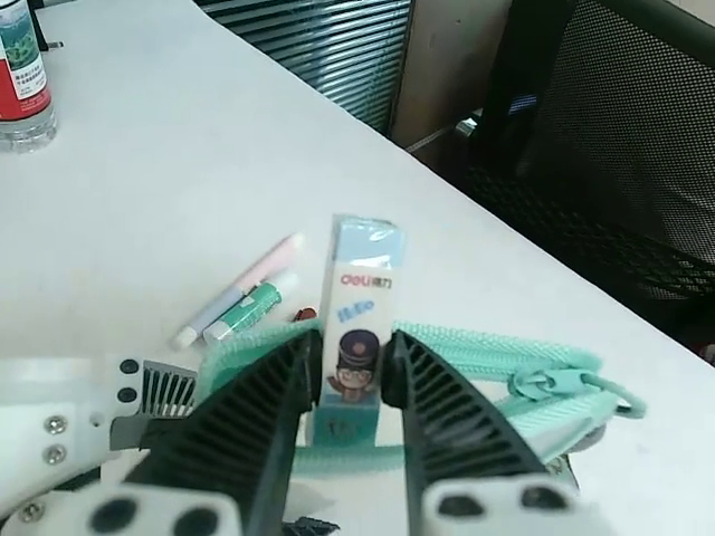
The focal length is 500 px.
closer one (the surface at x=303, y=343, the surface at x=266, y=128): the surface at x=303, y=343
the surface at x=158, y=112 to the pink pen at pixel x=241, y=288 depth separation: 3.9 in
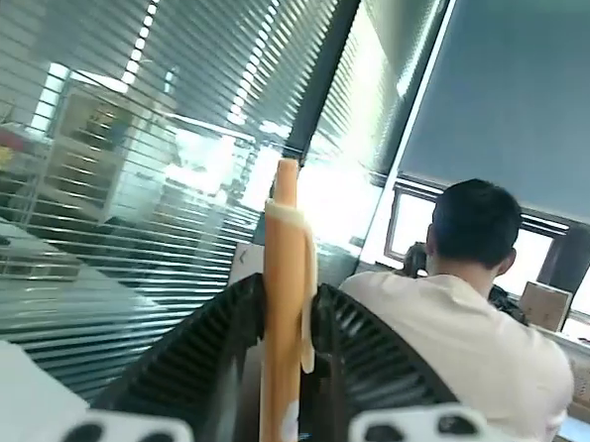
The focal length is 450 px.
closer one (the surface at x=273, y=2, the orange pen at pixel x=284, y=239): the orange pen at pixel x=284, y=239
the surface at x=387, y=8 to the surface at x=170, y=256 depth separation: 19.6 in
